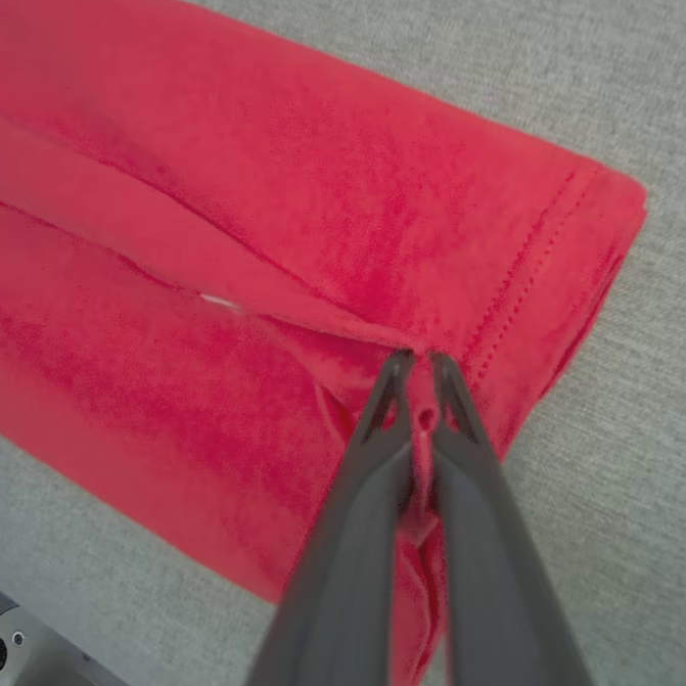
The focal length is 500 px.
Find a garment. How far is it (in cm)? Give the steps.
Location: (135, 217)
Edge pixels: (45, 462), (223, 18)
Size in the image = sqrt((223 - 45)^2 + (462 - 18)^2) = 478 px
True size ≈ 14.4 cm
Depth = focal length * true size / size in the image = 500 * 14.4 / 478 = 15.1 cm
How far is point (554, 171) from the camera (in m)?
0.12
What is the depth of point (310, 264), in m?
0.13
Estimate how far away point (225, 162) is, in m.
0.14
